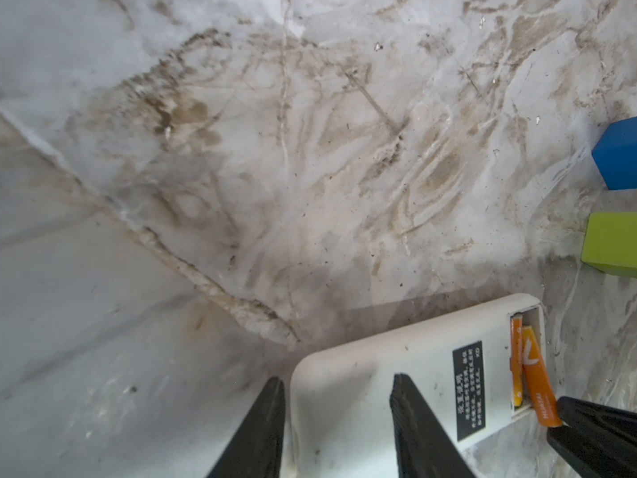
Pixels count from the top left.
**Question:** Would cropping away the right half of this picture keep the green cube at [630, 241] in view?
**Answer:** No.

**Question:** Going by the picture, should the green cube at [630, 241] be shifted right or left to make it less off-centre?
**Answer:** Left.

